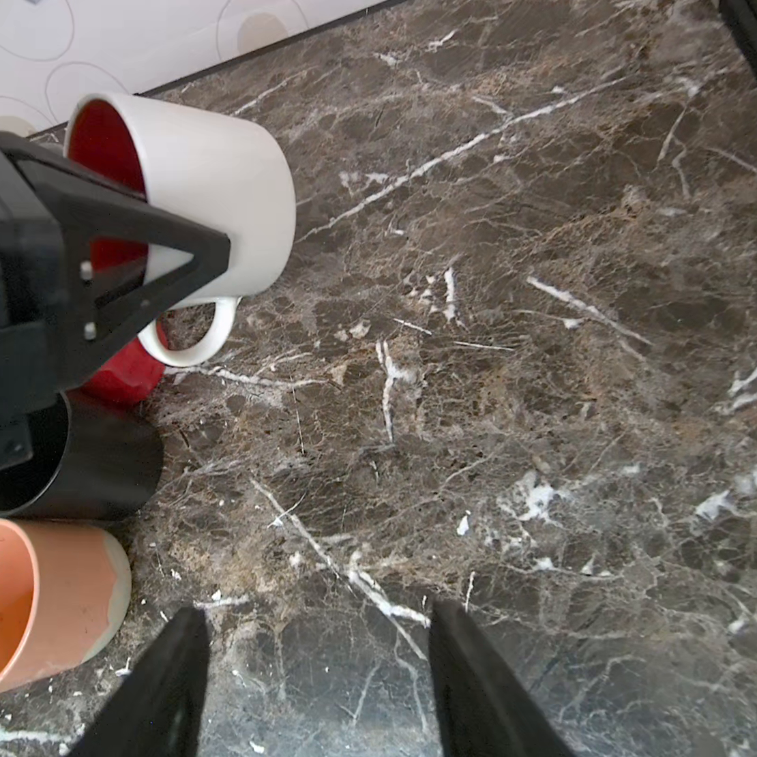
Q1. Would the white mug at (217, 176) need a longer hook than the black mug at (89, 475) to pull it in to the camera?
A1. no

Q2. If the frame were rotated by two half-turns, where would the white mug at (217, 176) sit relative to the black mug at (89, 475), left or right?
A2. right

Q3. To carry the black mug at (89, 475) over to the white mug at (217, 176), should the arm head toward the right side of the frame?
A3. yes

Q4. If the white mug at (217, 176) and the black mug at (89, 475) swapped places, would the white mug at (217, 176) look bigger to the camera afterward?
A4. no

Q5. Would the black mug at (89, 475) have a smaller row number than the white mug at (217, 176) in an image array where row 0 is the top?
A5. no

